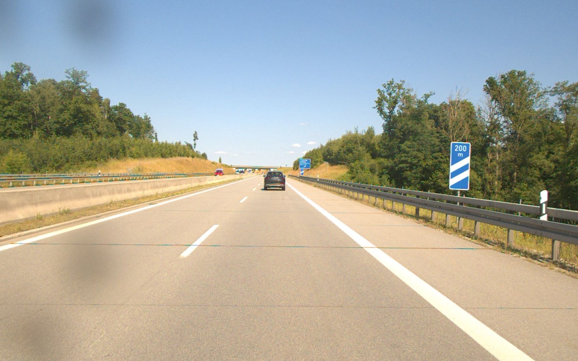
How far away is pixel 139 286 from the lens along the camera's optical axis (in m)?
7.33

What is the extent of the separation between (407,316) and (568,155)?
81.8 metres

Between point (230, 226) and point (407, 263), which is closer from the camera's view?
point (407, 263)

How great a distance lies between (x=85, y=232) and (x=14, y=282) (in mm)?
6102

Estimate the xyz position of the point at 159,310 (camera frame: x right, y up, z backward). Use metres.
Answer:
(-1.44, -1.38, -6.06)

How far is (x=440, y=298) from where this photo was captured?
23.2 ft

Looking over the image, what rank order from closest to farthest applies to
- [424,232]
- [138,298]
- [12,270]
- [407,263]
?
[138,298]
[12,270]
[407,263]
[424,232]

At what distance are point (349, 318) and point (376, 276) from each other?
2485 mm

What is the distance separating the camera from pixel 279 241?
12.1 metres

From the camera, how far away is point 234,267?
29.0 feet

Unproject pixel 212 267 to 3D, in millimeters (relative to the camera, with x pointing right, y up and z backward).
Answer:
(-1241, -1335, -8758)

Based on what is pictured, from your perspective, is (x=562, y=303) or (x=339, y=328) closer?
(x=339, y=328)

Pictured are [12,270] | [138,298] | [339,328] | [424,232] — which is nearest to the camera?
[339,328]

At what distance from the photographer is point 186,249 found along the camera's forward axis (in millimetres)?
10635

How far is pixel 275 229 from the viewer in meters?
14.5

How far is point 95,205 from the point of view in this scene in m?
20.8

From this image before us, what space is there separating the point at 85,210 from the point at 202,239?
365 inches

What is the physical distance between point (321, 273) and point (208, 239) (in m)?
4.49

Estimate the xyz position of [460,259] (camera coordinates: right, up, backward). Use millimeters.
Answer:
(3139, -1370, -9942)

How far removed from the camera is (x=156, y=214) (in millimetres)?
19007

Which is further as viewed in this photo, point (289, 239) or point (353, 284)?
point (289, 239)

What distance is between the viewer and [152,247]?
10908mm

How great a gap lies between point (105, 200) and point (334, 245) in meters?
13.8
